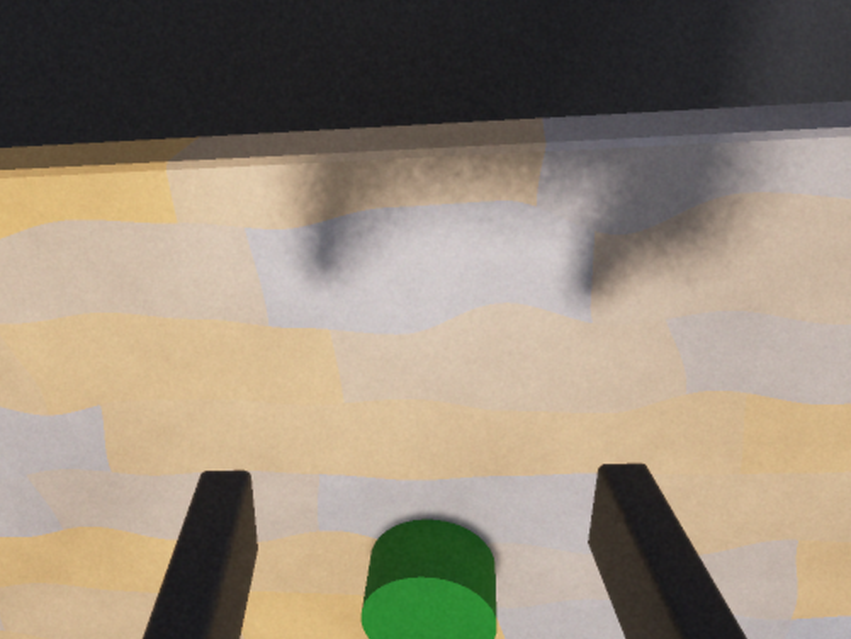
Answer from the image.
The approach depth from the fingertips to the cylinder is about 70 millimetres.
The spot at 656,366 sits 228 millimetres from the camera.
The remaining forward travel before the fingers are even with the spot at 678,485 is 82 millimetres.
The gripper is lined up with the cylinder once it moves 9 millimetres to the right and 97 millimetres down.
Measured left/right from the fingertips, the spot at 678,485 sits 97 millimetres to the right.
Laterally, the spot at 656,366 lies away from the gripper tips by 81 millimetres to the right.
